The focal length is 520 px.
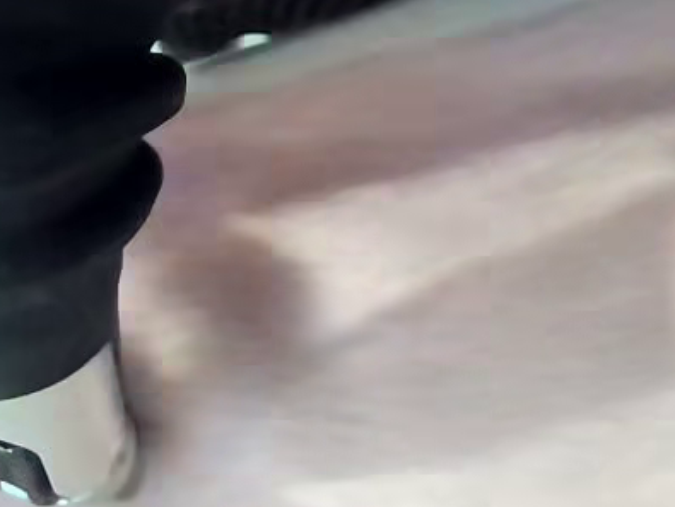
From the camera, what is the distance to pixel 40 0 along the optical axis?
41 millimetres

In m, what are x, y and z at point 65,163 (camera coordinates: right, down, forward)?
(-0.029, -0.010, 0.052)

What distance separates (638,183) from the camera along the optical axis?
13.6cm

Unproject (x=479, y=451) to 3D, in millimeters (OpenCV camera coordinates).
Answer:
(29, 41, 113)

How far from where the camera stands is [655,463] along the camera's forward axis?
0.122 meters

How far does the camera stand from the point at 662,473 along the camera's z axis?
0.401 ft

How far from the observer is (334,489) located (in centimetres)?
10.6

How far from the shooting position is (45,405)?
0.222 feet

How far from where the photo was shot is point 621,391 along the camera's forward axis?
0.124 m

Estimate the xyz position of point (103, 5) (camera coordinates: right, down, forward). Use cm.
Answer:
(-2.2, -2.3, 4.6)

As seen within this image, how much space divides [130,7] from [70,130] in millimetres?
14

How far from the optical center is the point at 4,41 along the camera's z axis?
41mm

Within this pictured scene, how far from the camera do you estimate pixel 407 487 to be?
0.109 meters
